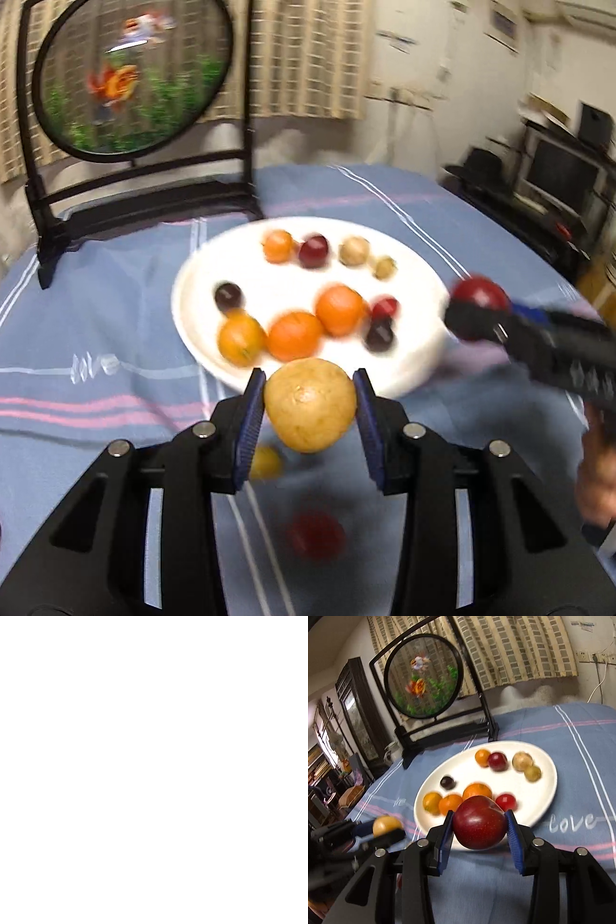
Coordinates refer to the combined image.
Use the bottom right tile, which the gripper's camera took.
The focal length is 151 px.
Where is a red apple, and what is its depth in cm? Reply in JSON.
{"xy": [479, 822], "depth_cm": 9.7}
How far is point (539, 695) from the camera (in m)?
0.859
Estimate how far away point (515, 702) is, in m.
0.949
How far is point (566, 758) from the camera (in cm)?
25.4
